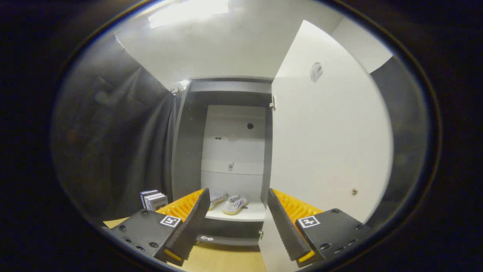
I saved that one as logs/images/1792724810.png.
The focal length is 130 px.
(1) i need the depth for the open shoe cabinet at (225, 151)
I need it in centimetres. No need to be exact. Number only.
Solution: 68
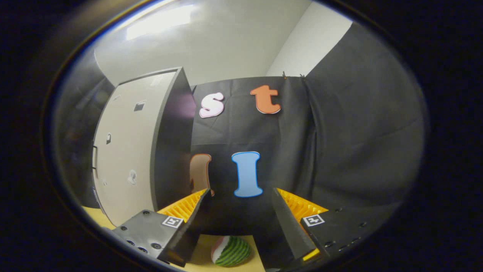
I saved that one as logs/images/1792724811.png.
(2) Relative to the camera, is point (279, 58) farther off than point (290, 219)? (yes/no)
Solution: yes
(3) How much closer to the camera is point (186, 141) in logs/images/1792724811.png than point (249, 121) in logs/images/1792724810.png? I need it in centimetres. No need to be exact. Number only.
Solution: 18
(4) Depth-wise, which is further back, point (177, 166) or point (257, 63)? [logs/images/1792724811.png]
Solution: point (257, 63)
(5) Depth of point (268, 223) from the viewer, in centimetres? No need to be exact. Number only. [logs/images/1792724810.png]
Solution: 31
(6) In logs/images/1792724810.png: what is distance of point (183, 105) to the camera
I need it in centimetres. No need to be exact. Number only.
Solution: 43
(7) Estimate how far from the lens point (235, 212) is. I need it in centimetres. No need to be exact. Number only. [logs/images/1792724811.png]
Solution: 62
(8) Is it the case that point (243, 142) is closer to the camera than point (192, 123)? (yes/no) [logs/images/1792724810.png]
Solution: no
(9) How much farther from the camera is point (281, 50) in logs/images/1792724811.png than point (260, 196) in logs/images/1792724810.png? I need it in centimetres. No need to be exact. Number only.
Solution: 71
